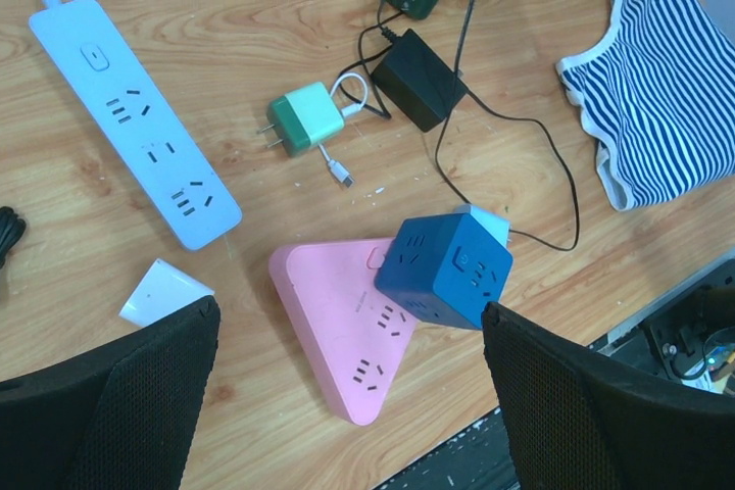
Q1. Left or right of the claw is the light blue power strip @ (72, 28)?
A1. Going by the photo, left.

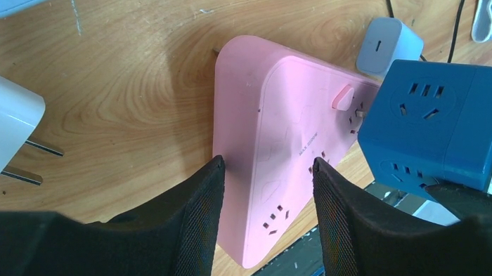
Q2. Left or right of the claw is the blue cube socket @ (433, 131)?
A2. Going by the photo, right.

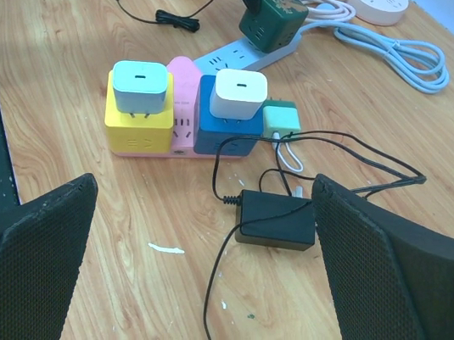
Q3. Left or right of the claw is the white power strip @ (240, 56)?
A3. Going by the photo, right.

